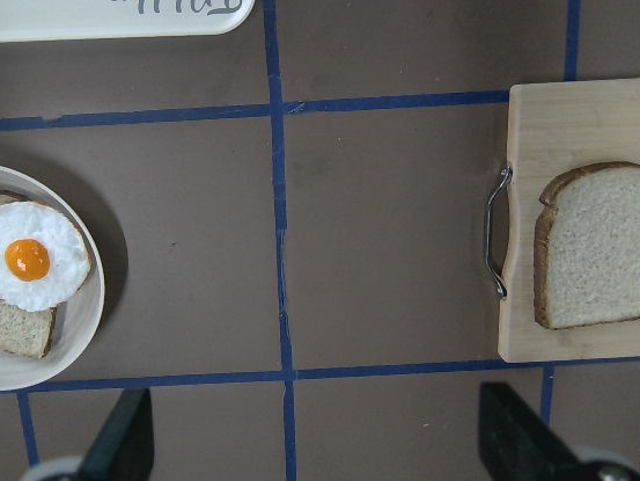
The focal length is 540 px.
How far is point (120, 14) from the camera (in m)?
0.41
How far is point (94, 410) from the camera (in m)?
0.49
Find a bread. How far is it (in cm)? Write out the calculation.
Position in the image: (587, 228)
Edge pixels: (586, 166), (586, 325)
Span in the image = 325 − 166 = 159 px
True span ≈ 13.7 cm
Depth = focal length × true span / span in the image = 540 × 13.7 / 159 = 46.5 cm
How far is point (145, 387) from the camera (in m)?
0.49
